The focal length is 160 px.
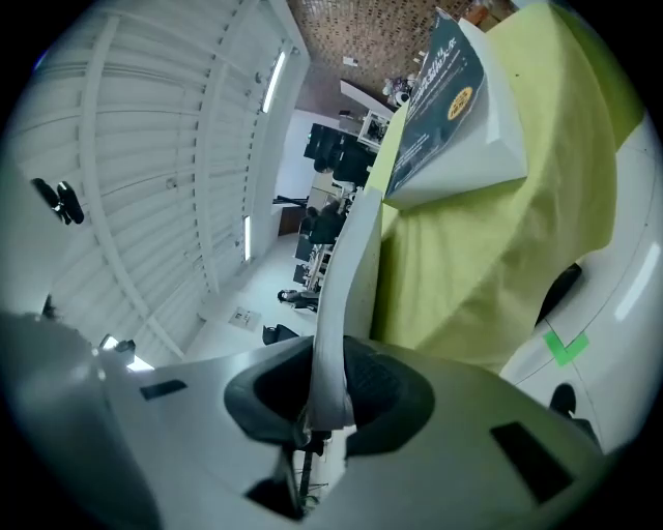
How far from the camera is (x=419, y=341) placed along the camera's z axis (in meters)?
0.128

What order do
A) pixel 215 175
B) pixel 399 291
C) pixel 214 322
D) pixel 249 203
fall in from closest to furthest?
pixel 399 291, pixel 215 175, pixel 214 322, pixel 249 203

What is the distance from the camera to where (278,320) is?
3247 millimetres

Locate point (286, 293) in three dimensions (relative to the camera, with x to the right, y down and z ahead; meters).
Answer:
(-0.789, 0.546, 2.653)

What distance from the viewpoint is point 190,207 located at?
1.880m

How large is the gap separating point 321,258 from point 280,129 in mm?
3211

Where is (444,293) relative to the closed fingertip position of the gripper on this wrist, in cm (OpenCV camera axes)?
(10.6, -2.6, 1.1)

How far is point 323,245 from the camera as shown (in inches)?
110.19

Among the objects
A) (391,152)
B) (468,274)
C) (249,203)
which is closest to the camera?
(468,274)

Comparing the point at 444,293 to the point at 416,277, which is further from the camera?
the point at 416,277

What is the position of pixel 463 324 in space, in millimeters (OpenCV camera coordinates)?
(99, 47, 92)

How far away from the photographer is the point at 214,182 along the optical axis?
2.228m

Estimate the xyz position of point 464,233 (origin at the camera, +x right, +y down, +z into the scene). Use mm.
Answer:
(115, -25, 110)

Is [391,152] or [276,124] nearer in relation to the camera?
[391,152]

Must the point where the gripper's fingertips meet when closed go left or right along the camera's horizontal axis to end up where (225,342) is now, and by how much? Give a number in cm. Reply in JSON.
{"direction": "left", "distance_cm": 208.7}

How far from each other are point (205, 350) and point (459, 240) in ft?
12.370

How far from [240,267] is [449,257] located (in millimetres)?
4616

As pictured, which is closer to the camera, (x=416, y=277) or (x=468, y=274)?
(x=468, y=274)

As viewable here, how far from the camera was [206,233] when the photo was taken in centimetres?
235.6

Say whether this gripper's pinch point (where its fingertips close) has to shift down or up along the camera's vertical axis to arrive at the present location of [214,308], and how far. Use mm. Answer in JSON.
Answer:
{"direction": "down", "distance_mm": 979}

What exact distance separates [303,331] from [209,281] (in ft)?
7.661

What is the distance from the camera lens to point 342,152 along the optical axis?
1.492 m

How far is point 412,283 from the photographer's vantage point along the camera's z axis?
6.47 inches

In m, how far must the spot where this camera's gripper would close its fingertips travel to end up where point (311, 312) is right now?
3.737

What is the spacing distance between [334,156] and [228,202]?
2562 millimetres

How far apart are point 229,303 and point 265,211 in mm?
2556

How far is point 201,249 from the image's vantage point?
244.5 centimetres
